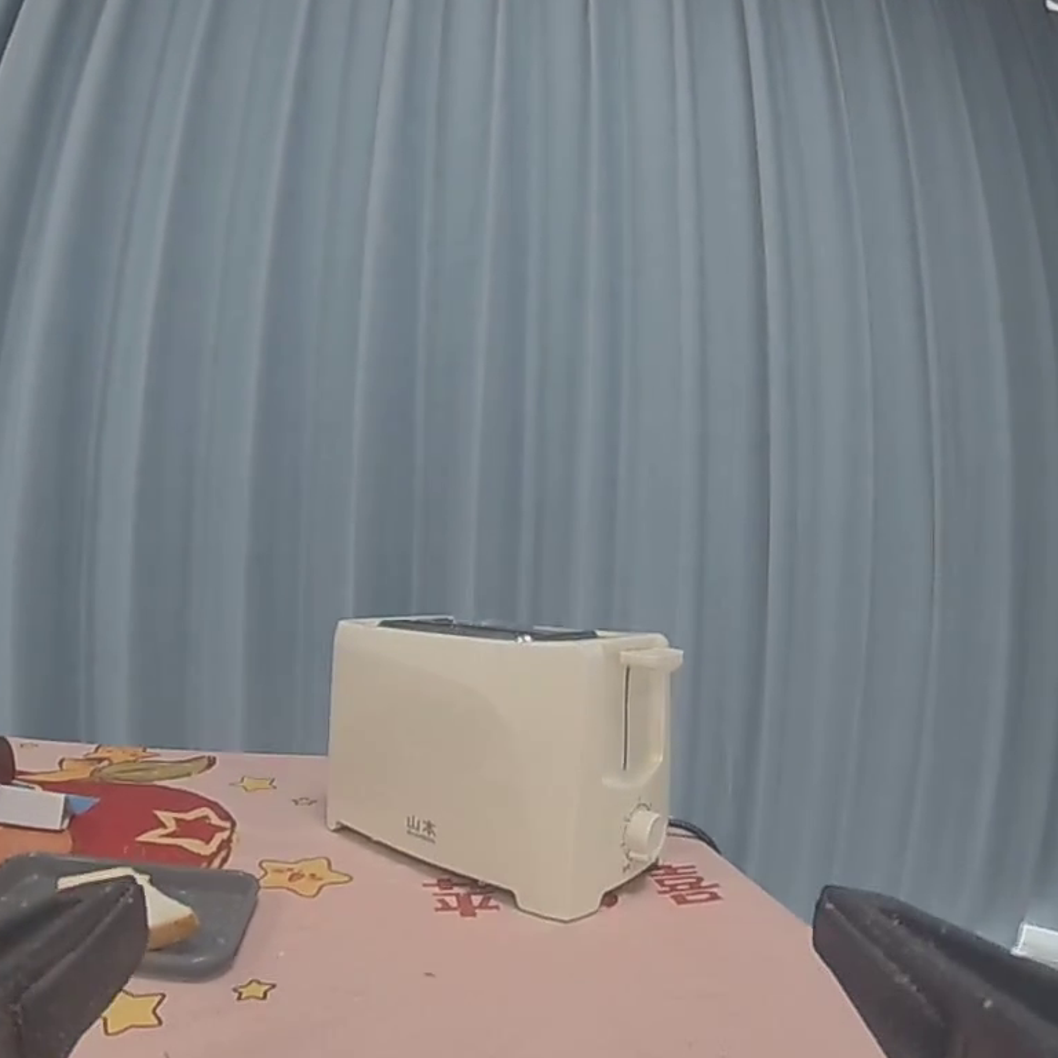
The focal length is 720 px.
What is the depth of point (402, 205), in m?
1.242
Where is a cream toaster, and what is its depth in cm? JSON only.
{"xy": [500, 752], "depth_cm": 40.6}
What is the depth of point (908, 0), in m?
1.494
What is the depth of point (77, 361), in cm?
115.4
